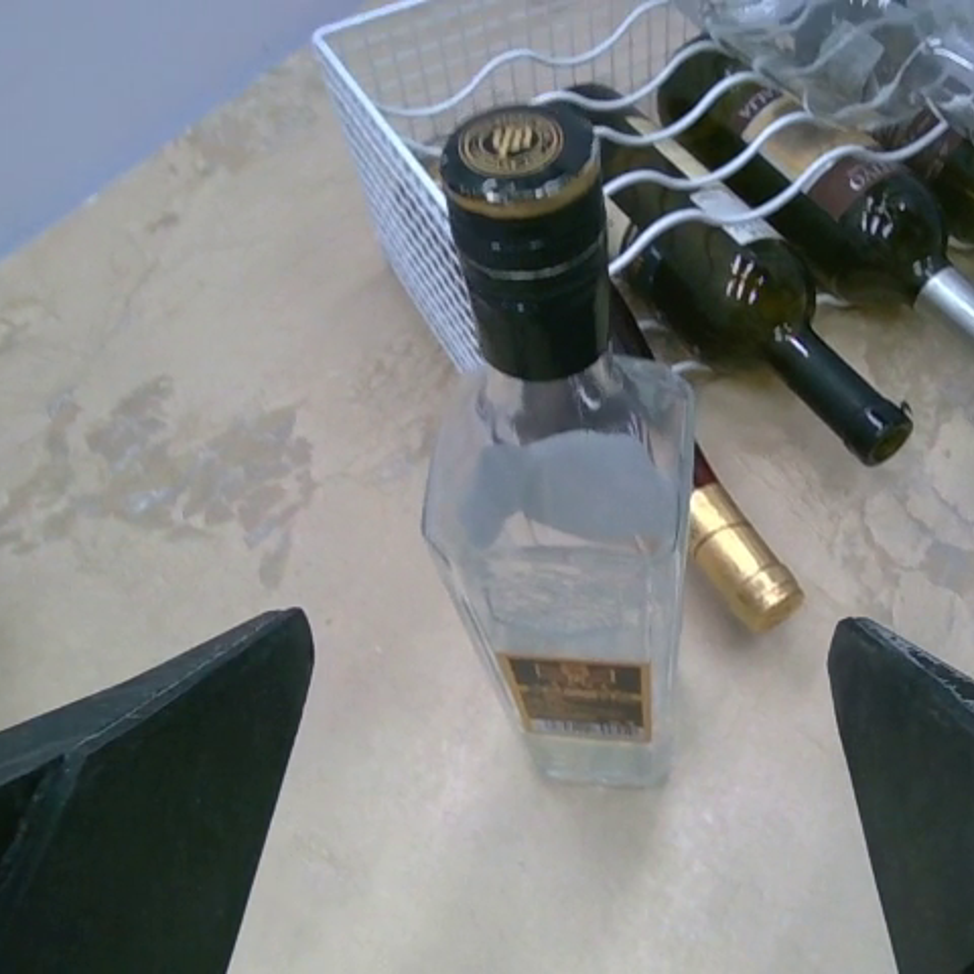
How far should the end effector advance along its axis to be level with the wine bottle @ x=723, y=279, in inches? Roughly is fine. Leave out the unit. 11
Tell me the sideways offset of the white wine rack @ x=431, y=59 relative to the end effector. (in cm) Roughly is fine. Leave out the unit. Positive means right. -9
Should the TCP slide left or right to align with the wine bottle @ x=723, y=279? right
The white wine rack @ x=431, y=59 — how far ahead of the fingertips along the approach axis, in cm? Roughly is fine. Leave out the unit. 41
